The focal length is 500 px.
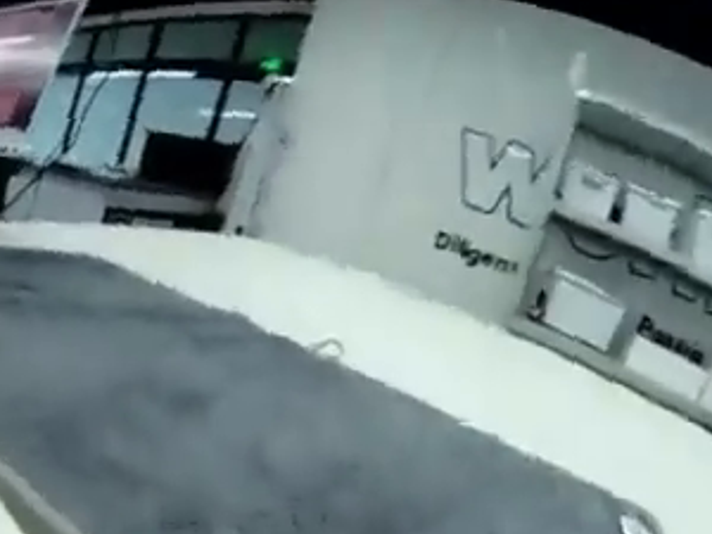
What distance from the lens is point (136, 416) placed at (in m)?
0.23

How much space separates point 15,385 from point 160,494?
0.371 feet

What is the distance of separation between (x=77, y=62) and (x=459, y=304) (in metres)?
4.74

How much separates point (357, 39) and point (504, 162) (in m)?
1.17

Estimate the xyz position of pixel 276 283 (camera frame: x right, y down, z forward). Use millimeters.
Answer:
(-128, 27, 805)

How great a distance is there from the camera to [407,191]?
2.97 metres

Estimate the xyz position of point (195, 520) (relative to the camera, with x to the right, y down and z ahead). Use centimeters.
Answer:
(-6.0, 10.0, 17.3)

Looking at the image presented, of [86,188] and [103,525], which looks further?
[86,188]

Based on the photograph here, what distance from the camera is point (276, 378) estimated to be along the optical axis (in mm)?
353

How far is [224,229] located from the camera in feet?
9.37

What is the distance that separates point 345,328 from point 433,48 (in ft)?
9.03

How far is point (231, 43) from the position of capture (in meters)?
4.03

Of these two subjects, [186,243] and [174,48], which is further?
[174,48]

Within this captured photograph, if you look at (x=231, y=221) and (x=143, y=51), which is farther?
(x=143, y=51)

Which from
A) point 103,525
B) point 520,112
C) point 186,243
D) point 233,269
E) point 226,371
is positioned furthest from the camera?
point 520,112

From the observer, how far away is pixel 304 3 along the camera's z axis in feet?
12.27

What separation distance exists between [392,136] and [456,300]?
1024 millimetres

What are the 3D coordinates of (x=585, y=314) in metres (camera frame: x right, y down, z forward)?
(1.133, 0.173, 2.282)

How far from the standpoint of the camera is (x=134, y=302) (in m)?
0.42

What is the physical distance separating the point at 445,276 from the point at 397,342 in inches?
91.19

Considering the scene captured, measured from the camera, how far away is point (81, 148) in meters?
4.58

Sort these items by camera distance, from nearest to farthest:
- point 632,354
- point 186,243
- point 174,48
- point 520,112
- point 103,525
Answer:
1. point 103,525
2. point 186,243
3. point 632,354
4. point 520,112
5. point 174,48

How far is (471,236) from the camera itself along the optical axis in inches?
113.00
